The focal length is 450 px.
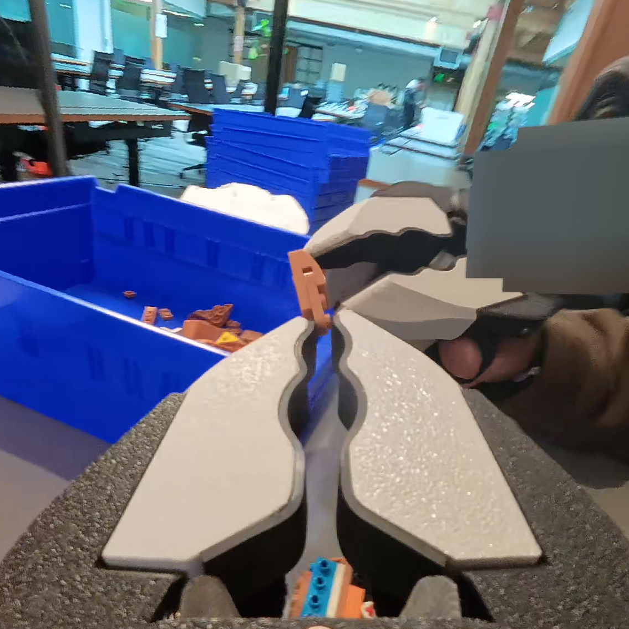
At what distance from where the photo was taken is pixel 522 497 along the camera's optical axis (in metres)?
0.069

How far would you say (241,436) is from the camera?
0.270 ft

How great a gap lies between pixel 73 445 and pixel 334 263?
8.20 inches

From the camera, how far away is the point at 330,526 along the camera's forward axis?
248 mm

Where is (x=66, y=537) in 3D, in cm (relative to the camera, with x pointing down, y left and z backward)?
(3.3, 3.7, -6.4)

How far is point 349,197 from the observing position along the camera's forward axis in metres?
1.054

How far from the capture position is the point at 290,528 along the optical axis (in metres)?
0.069

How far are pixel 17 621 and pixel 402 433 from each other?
63mm

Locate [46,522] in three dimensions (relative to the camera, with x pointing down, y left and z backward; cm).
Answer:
(3.2, 4.1, -6.7)

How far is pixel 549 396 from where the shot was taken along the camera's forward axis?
30.8 centimetres

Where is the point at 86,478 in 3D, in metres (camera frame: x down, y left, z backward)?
(0.028, 0.039, -0.074)

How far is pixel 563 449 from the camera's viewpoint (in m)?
0.346

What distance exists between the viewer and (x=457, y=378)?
7.92 inches

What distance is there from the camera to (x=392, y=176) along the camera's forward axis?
2.060 m
